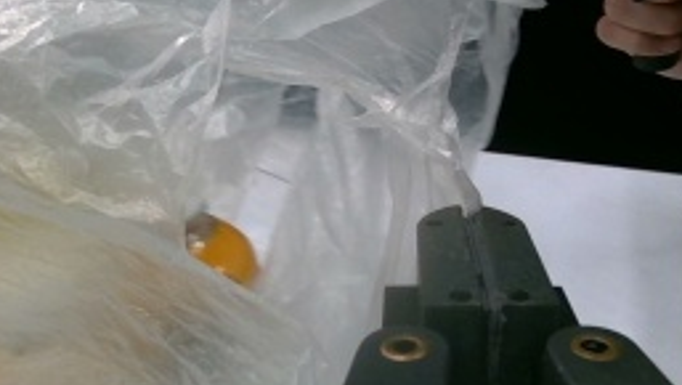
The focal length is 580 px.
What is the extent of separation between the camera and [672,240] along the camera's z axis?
0.428 m

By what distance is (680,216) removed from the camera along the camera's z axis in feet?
1.487

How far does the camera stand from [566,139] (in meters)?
1.347

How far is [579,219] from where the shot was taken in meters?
0.465

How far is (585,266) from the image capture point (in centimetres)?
41.4

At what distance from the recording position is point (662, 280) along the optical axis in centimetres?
39.0

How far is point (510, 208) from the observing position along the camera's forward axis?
0.488m

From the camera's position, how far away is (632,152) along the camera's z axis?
1312 millimetres

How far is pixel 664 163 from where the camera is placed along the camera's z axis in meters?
1.298
